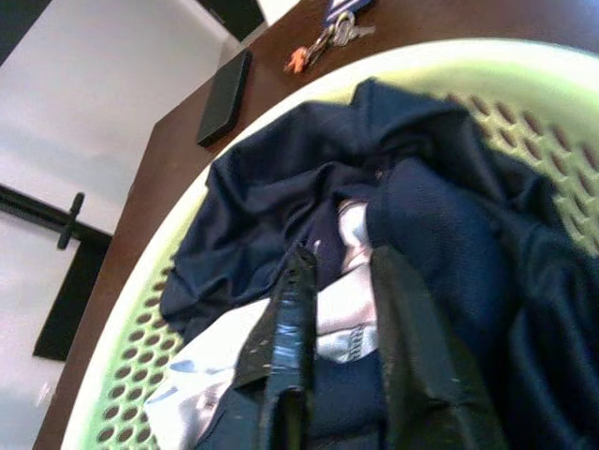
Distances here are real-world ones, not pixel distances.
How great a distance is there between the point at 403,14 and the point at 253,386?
14.62 inches

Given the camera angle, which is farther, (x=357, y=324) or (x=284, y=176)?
(x=284, y=176)

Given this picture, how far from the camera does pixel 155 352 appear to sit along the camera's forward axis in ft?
0.843

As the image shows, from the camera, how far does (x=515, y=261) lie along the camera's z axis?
0.106m

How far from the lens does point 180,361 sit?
0.653 ft

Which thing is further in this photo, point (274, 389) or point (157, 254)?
point (157, 254)

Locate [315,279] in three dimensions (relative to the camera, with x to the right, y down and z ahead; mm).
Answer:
(4, 14, 94)

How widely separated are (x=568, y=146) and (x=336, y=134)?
8.7 cm

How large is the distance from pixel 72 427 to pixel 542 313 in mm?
261

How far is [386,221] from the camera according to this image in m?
0.135

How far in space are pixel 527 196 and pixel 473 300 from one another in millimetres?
50

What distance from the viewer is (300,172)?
222mm

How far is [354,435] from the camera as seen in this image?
100mm

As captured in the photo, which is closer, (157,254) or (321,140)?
(321,140)

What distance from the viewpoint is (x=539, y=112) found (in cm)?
12.9

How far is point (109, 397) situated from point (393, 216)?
0.711 feet

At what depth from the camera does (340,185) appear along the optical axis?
0.613 feet

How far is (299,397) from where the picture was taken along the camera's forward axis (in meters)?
0.065

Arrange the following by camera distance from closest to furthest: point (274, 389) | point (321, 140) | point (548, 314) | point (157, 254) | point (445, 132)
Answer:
point (274, 389)
point (548, 314)
point (445, 132)
point (321, 140)
point (157, 254)

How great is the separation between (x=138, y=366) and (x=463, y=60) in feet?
0.836

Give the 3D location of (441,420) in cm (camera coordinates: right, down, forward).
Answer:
(2.4, 3.3, 6.4)

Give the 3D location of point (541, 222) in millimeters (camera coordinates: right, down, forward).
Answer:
(78, 0, 122)

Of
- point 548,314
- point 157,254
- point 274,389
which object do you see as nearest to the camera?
point 274,389
